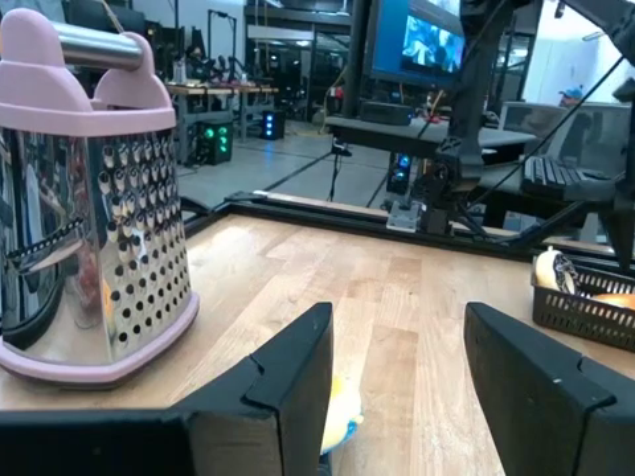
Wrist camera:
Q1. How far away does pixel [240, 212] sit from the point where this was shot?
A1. 77.7 cm

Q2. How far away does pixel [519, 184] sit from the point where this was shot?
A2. 88.7 cm

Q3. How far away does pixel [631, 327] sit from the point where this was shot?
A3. 42.5 cm

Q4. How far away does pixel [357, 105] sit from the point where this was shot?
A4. 119.8 cm

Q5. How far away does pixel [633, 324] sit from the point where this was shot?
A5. 42.4 cm

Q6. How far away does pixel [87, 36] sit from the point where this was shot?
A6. 31.2 cm

